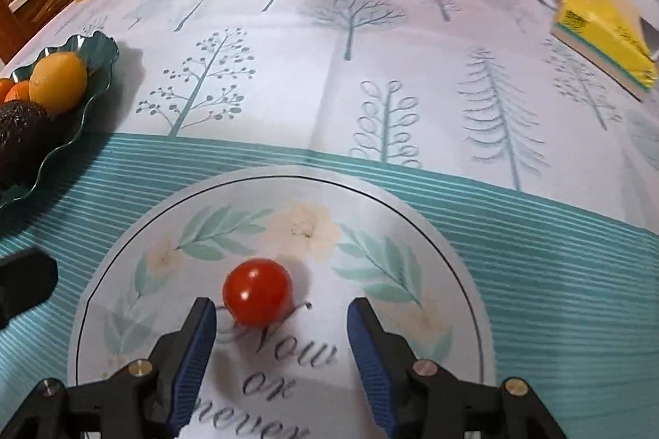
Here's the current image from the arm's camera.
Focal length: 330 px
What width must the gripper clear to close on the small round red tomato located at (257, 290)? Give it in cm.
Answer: Close to 2.6 centimeters.
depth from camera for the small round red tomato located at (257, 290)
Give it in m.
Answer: 0.118 meters from the camera.
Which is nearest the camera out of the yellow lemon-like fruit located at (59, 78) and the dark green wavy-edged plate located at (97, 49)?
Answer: The yellow lemon-like fruit sits closer.
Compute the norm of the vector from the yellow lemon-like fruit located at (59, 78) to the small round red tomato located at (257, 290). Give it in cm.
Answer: Approximately 22.1 centimeters.
